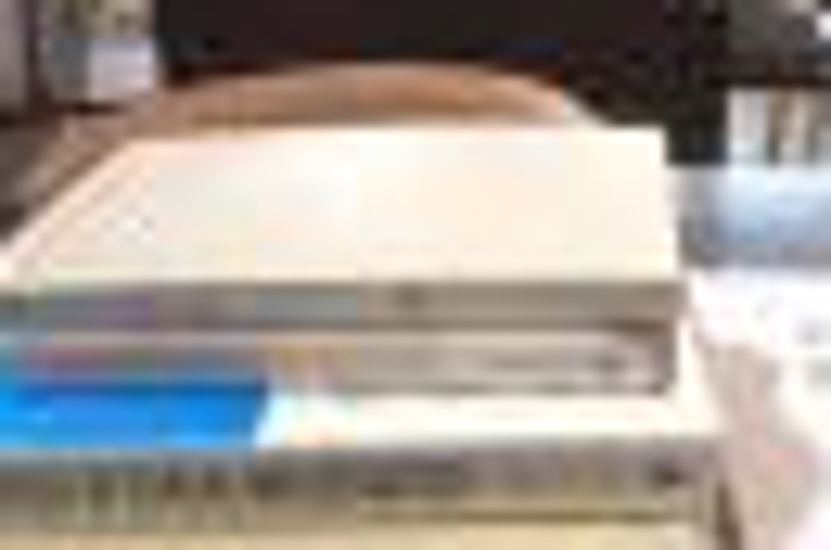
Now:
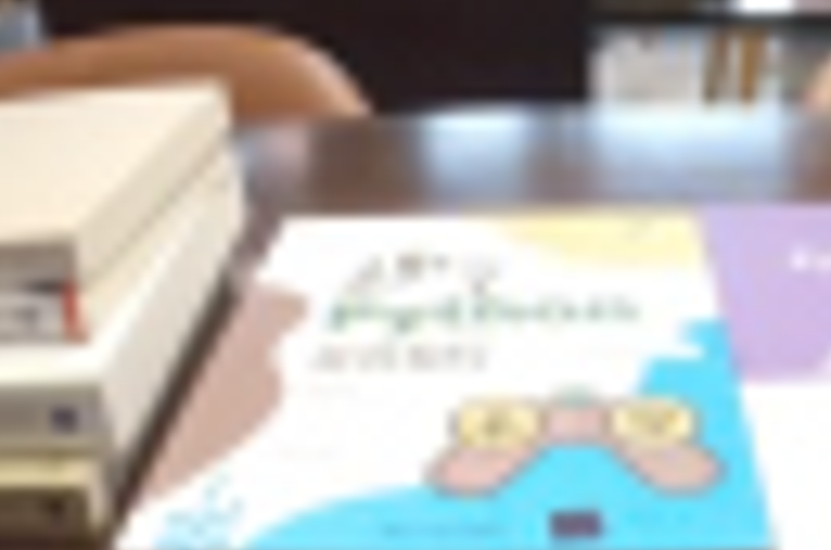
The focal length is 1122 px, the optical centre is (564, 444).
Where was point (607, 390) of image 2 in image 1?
out of view
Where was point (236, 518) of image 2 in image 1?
out of view
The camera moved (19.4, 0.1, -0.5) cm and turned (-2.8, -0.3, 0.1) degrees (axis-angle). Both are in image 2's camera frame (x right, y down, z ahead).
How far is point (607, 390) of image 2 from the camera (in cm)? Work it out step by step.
Match in image 1: out of view, so can't triangulate
Depth by eye ≈ 39.3 cm
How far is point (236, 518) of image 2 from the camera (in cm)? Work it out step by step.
Match in image 1: out of view, so can't triangulate
Depth by eye ≈ 33.6 cm
